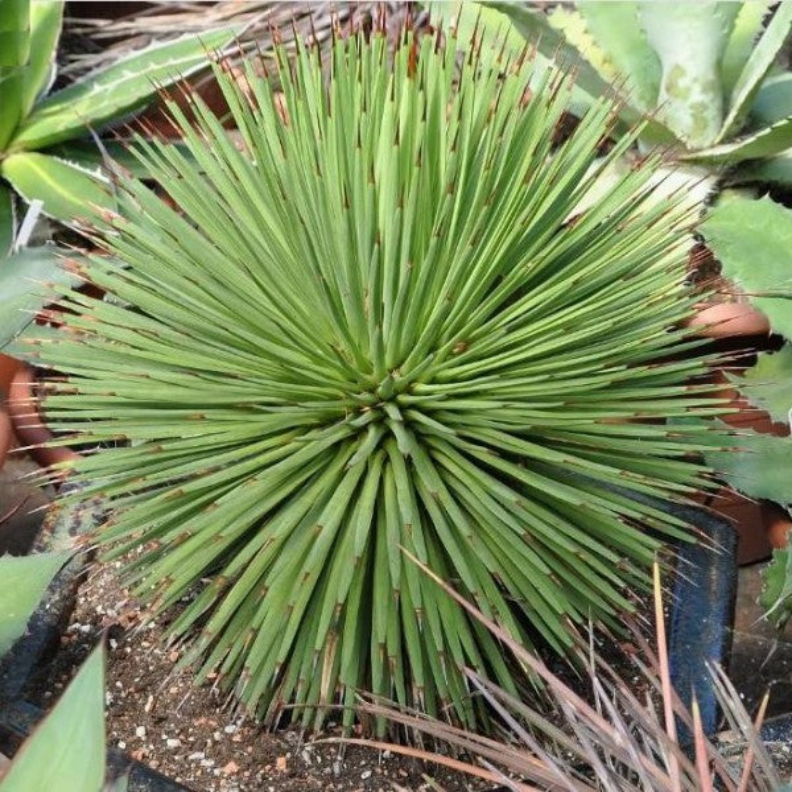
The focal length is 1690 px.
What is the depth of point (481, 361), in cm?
77.3
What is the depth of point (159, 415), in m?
0.789
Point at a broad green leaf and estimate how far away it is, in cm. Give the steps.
Position in the image: (116, 90)
Endpoints: (13, 143), (232, 29)
Size in the image = sqrt((232 - 13)^2 + (143 - 29)^2) = 247 px
True size ≈ 16.2 cm
Distance from the camera = focal length * true size / size in the image = 1690 * 16.2 / 247 = 110.8 cm
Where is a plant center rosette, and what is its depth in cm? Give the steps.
Position in the image: (384, 375)
Endpoints: (273, 718), (490, 53)
Size in the image = sqrt((490 - 273)^2 + (718 - 53)^2) = 700 px
True size ≈ 32.4 cm
Distance from the camera = focal length * true size / size in the image = 1690 * 32.4 / 700 = 78.2 cm
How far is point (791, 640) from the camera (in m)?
1.027
